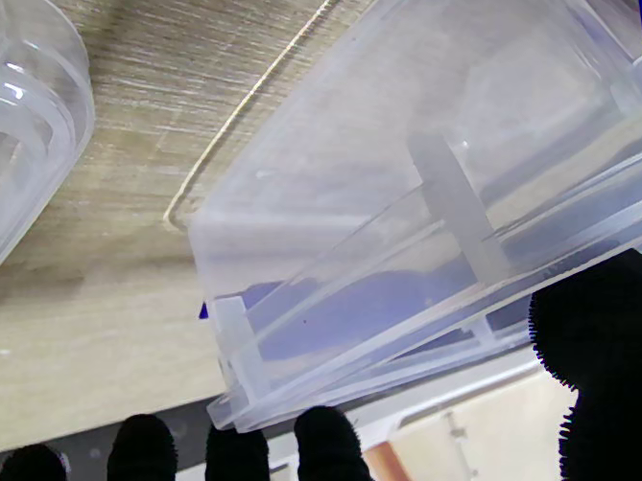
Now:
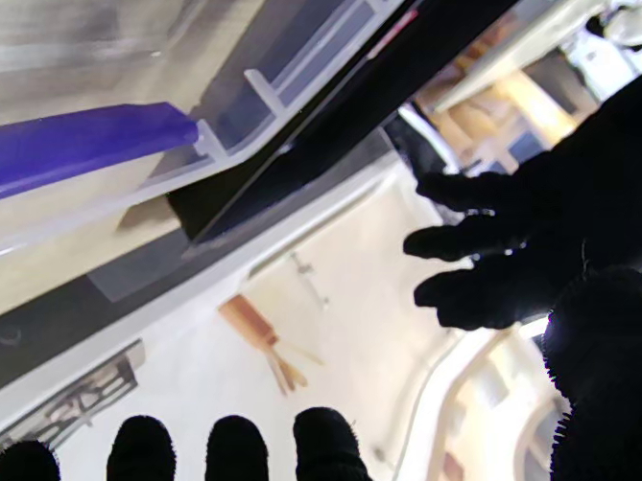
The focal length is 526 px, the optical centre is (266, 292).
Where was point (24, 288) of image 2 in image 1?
[208, 389]
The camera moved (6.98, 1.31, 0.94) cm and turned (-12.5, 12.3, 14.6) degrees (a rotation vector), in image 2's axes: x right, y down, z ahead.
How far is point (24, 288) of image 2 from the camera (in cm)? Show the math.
Same point in image 1: (208, 389)
Lens distortion: small
With the camera's turn undone = (208, 389) rotated by (12.5, -12.3, -14.6) degrees = (105, 302)
Shift in x = 105 − 24 = 81 px
Pixels from centre = 105 − 266 = -161 px
Depth = (focal length × move right − pixels from centre × move ahead) / shift = (526 × 6.98 − (-161) × 0.94) / 81 = (3671.48 − (-151.34)) / 81 = 3822.82 / 81 = 47.2 cm
